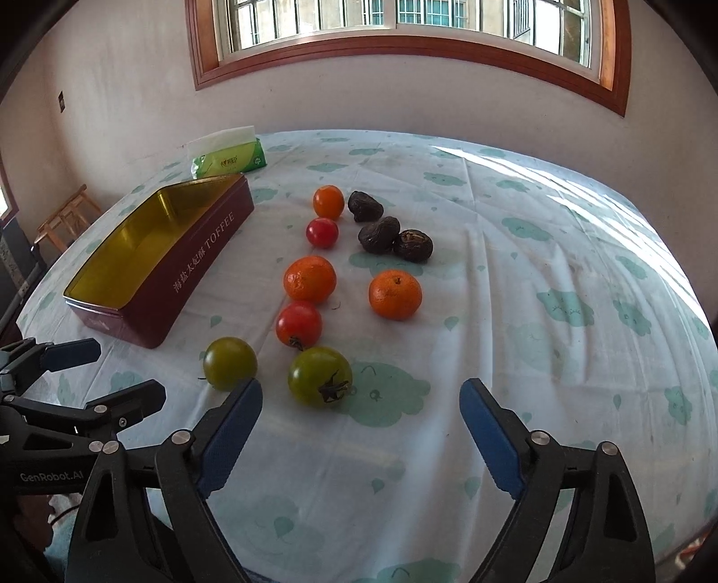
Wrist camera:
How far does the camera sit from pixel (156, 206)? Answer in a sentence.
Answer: Pixel (156, 206) sits 32.2 cm from the camera.
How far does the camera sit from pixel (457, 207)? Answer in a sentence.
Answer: Pixel (457, 207) sits 31.1 cm from the camera.
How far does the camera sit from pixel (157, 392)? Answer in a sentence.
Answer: Pixel (157, 392) sits 11.6 cm from the camera.
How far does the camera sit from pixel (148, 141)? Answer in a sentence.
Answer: Pixel (148, 141) sits 94.2 cm from the camera.
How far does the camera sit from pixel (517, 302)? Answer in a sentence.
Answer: Pixel (517, 302) sits 20.8 cm from the camera.
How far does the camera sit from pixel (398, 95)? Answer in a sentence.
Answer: Pixel (398, 95) sits 64.8 cm from the camera.
